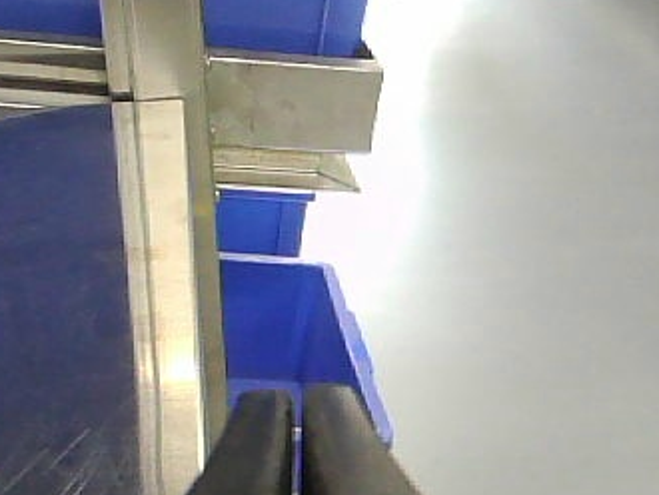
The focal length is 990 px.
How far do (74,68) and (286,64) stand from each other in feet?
0.484

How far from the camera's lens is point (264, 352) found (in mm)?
1283

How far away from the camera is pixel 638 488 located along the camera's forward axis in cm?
141.7

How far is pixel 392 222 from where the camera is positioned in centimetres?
211.6

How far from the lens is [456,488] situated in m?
1.419

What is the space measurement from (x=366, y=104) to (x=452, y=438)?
893 mm

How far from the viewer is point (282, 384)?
1.287m

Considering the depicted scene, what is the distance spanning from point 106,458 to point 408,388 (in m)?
1.304

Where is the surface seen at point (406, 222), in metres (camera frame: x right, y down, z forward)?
(0.165, -0.053, 2.116)

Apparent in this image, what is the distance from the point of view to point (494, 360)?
5.537 feet

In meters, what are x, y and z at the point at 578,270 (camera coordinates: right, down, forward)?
(0.480, 0.044, 1.941)

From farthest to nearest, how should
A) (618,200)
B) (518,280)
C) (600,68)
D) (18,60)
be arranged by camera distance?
(600,68)
(618,200)
(518,280)
(18,60)

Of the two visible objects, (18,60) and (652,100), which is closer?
(18,60)

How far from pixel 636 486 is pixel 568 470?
0.092 meters

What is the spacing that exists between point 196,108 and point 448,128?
6.487 ft

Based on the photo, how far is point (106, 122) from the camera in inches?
23.77

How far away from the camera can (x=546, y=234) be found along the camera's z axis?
207.0cm

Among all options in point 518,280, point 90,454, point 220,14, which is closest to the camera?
point 90,454

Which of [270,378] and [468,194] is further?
[468,194]

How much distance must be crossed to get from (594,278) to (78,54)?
142.9 cm

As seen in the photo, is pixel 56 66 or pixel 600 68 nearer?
pixel 56 66

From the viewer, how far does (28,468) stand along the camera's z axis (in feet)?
1.100

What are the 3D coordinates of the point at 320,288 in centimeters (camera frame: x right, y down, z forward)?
(-1.1, 5.1, 124.0)
